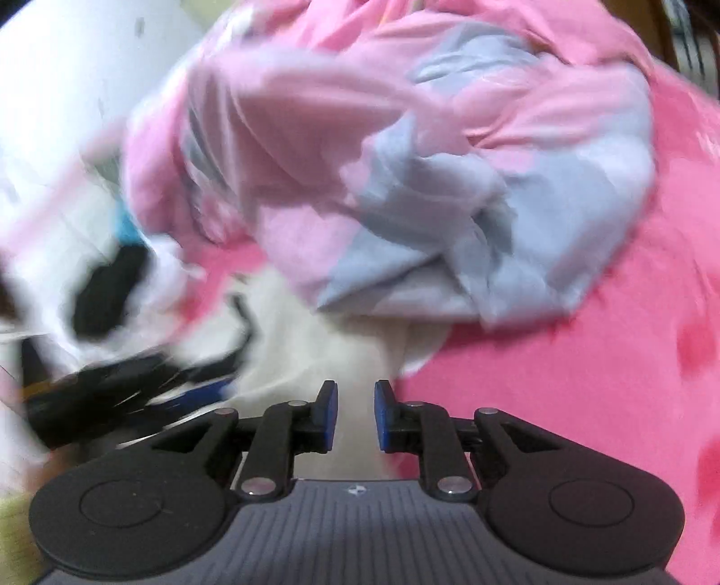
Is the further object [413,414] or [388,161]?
[388,161]

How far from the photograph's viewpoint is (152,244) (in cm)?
58.5

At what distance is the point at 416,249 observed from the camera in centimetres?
21.6

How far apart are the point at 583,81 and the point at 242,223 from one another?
565 millimetres

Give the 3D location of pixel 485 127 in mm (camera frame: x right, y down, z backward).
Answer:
(137, -193, -307)

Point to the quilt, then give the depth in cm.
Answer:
(405,179), 18.3 cm

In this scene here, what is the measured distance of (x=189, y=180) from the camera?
0.533m

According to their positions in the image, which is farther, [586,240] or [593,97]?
[593,97]

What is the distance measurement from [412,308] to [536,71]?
37.2 cm

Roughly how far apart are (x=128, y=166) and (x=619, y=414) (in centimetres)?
76.3

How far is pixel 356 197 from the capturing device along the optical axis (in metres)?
0.207

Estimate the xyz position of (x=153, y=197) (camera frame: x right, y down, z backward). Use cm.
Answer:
(-37.9, -20.2, -51.5)

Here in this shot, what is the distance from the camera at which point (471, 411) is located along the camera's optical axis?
22.3 centimetres

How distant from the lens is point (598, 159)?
22.6cm

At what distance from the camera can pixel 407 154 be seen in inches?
6.90

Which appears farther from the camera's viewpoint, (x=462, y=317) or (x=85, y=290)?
(x=85, y=290)

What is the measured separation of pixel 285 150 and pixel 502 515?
225 millimetres

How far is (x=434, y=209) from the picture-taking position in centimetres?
19.6
